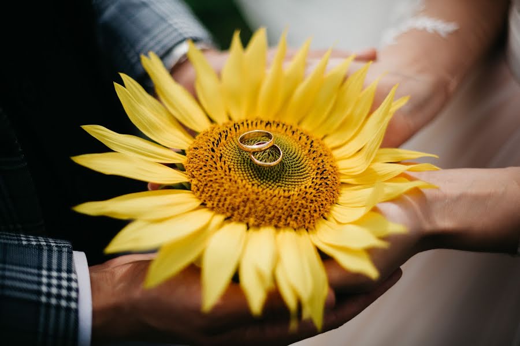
Q1. For this image, determine the depth of the pair of gold rings. I need it in centimetres.
A1. 36.6

Q2. Along the viewing direction, how far away is point [224, 109]? I need it in centimetres.
A2. 40.5

Q3. Guess how far the yellow petal at [144, 205] is from the lens. I need it in centimetres.
A3. 32.9

Q4. Tell which is farther away: point [371, 163] or point [86, 95].
A4. point [86, 95]

Q5. If you measured straight from the yellow petal at [144, 205] to the sunflower at [248, 193] with a ruler, what would you get? I need it in centimetres.
A5. 5.6

Q6. Find the distance between the sunflower and the camera. I need it in centimetres.
A6. 34.3

Q7. How far away from the viewer does the sunflower center disc sit? I need it in centimetres.
A7. 35.1

Q8. What's the length of the vector from the sunflower center disc at [264, 184] to the pair of gold rings at [259, 146]? I need it in centimetres.
A8. 2.7

